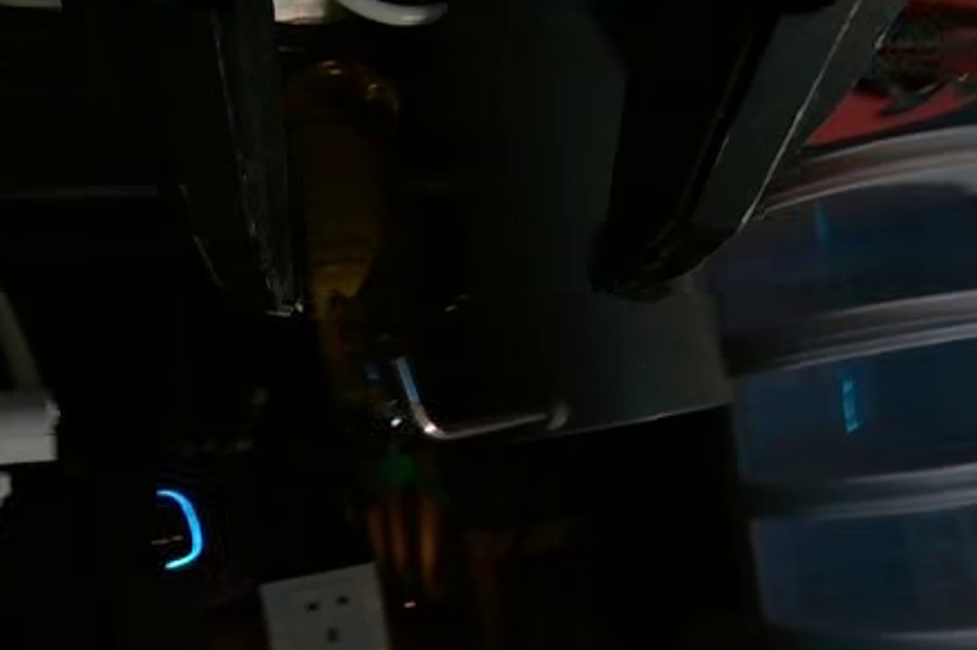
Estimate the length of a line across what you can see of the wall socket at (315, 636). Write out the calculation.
Real span ≈ 7.9 cm
Edge pixels: (271, 645), (386, 624)
Span in pixels = √((386 − 271)² + (645 − 624)²) = 117 px
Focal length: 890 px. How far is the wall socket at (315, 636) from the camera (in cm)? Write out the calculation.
Depth = focal length × real span / span in pixels = 890 × 7.9 / 117 = 60.1 cm
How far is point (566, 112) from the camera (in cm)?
44.4
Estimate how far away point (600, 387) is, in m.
0.438
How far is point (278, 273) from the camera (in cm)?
9.7
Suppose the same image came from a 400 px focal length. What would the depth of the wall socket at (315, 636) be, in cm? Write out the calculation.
Depth = focal length × real span / span in pixels = 400 × 7.9 / 117 = 27.0 cm
